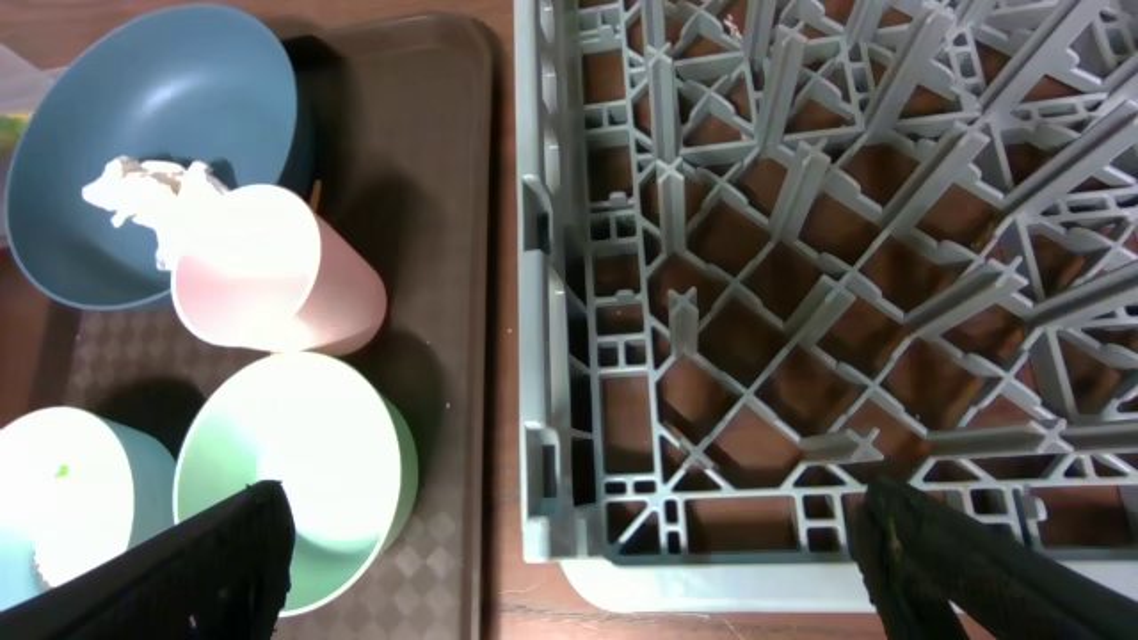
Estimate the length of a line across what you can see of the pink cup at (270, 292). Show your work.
True size ≈ 7.1 cm
Opposite edges: (220, 343), (334, 230)
Size in the image = sqrt((334 - 220)^2 + (343 - 230)^2) = 161 px
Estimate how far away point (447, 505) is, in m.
0.297
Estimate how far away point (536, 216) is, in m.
0.229
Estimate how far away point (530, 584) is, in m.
0.280
